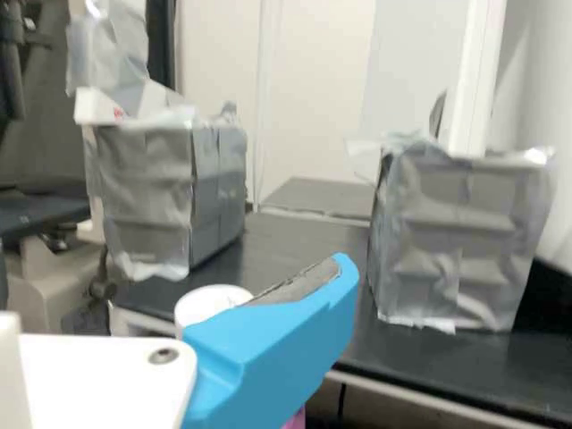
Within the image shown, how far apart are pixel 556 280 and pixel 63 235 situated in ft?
1.49

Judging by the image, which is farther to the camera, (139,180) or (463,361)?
(139,180)

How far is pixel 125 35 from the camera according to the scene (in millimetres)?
303

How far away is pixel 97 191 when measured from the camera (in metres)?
0.34

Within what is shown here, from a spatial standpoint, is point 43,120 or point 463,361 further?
point 43,120

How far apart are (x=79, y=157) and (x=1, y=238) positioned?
0.20 meters

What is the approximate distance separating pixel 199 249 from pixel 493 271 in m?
0.21

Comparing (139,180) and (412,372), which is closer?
(412,372)

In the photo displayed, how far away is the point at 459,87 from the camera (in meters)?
0.23

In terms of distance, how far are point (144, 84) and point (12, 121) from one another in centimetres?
17.4

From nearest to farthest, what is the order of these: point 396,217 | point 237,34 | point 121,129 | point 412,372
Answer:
point 412,372 < point 396,217 < point 121,129 < point 237,34

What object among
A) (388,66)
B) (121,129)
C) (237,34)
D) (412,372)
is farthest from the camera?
(237,34)

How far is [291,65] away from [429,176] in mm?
937

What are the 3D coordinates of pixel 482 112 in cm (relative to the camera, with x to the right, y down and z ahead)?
(11.0, -5.8, 22.5)

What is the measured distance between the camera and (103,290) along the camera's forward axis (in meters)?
0.39

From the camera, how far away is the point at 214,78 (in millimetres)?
1166

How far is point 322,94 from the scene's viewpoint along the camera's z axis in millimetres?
1080

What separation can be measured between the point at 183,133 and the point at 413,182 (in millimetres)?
166

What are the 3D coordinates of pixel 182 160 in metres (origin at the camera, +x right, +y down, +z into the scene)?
(-0.080, -0.041, 0.294)

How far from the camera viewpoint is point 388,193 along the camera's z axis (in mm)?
243

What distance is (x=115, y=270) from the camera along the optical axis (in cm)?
39.4

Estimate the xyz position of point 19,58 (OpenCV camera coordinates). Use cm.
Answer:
(-28.6, -16.5, 41.7)

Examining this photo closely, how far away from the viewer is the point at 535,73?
0.27 m
